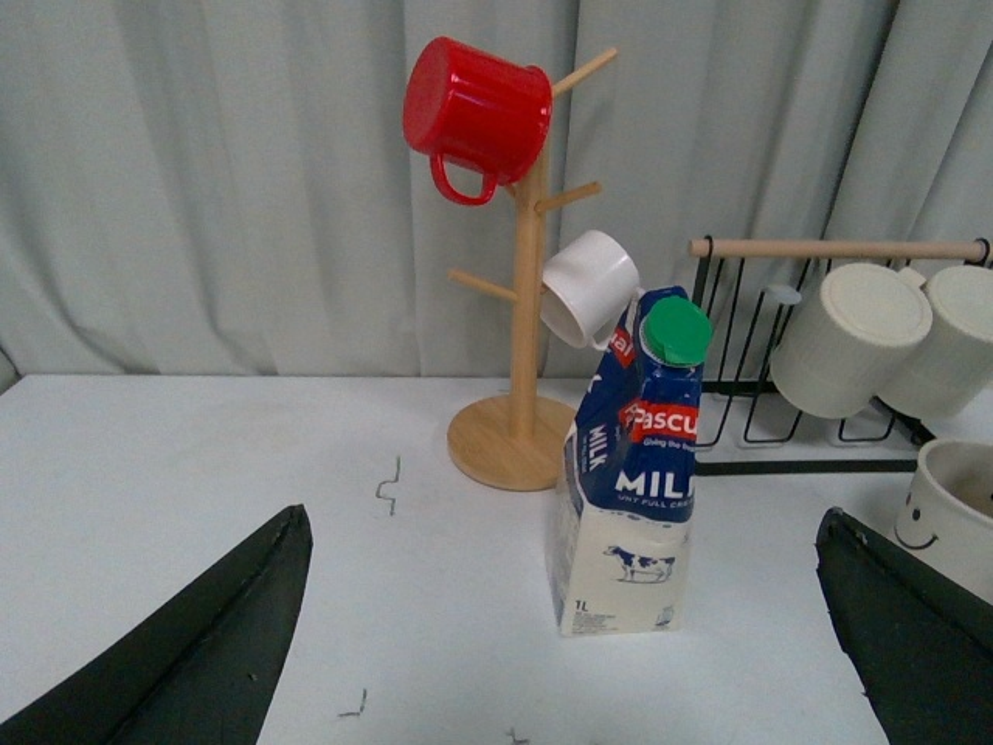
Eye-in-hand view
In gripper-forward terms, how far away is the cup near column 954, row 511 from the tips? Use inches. About 7.6 inches.
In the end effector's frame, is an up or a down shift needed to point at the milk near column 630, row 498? Down.
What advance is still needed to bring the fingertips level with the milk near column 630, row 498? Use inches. About 6.1 inches.
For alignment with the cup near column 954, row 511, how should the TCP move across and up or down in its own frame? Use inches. 10.1 inches to the right; 6.8 inches down.
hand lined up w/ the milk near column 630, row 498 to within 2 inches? Nope.
